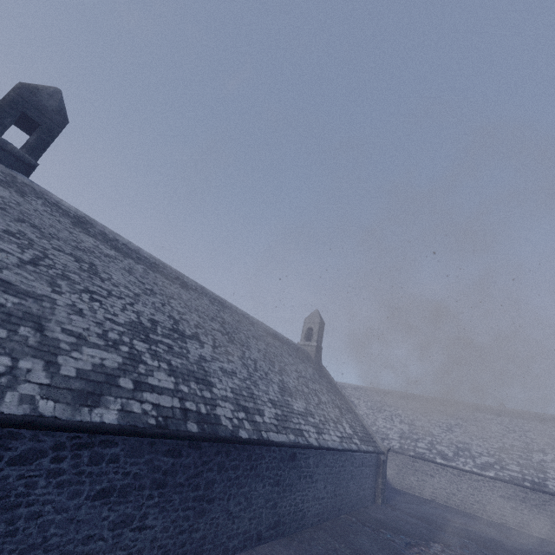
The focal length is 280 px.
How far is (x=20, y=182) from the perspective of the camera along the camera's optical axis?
9406 mm

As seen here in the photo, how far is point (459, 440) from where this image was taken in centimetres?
2584

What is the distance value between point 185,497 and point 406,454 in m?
25.9

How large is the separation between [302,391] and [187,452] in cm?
950

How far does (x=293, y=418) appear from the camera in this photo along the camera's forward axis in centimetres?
1192

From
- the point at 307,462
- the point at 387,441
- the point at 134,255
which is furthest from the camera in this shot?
the point at 387,441

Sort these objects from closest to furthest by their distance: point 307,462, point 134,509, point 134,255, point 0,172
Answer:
point 134,509
point 0,172
point 307,462
point 134,255

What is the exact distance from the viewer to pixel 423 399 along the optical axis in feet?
105

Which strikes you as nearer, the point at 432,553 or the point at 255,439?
the point at 255,439

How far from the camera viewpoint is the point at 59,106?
35.5ft

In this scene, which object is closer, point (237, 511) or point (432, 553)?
point (237, 511)

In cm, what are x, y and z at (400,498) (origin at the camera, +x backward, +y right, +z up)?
(-2094, 926, -1665)

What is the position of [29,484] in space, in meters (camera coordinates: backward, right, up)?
(-4.42, -3.96, -3.29)

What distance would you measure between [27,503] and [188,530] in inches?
152

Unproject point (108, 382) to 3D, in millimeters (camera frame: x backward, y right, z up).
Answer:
(-5980, -3635, -2271)

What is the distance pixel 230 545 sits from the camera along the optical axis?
7.69 m

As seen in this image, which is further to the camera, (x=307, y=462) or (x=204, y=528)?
(x=307, y=462)

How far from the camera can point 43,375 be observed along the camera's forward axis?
5023mm

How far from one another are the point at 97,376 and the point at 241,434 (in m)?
4.42

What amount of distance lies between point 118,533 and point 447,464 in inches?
1087

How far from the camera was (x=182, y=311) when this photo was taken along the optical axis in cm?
1157

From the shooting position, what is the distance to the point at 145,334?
8.34m

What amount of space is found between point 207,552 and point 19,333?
22.8 ft
